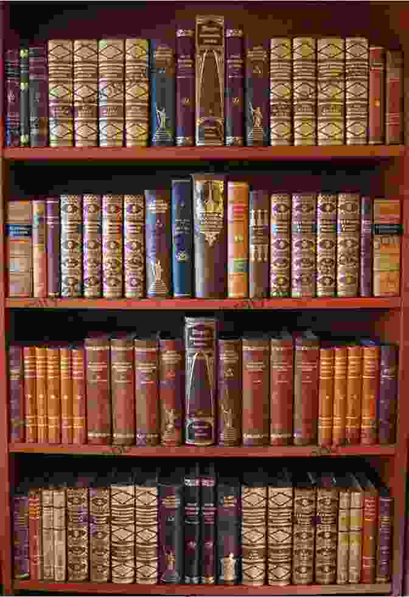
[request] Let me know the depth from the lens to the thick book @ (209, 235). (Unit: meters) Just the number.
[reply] 1.94
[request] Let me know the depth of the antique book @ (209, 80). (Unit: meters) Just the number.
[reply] 1.91
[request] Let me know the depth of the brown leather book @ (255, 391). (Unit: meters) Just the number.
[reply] 1.96
